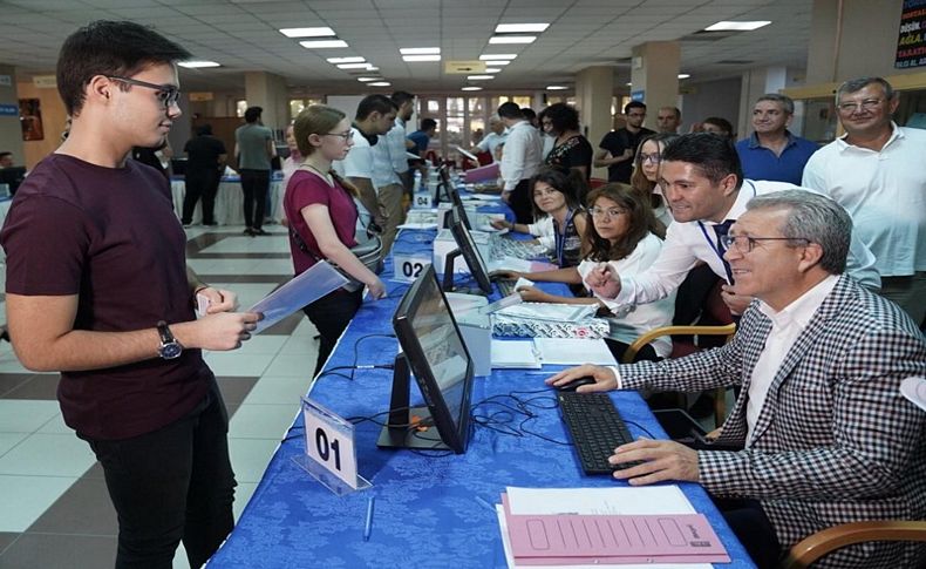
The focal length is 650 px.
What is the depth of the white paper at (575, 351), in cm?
200.0
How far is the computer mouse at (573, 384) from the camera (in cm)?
174.1
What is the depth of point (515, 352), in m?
1.959
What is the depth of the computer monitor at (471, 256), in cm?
251.8
